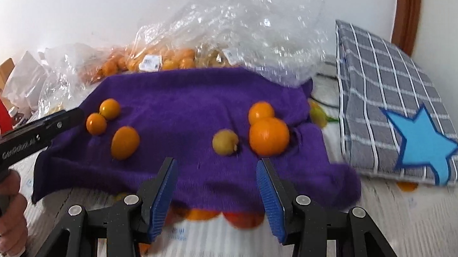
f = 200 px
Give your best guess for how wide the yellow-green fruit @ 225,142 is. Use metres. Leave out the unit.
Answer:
0.027
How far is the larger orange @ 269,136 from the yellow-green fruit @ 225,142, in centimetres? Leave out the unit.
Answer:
4.5
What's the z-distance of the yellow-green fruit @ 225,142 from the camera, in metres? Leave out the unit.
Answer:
0.199
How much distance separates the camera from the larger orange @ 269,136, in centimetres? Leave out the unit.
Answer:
18.5
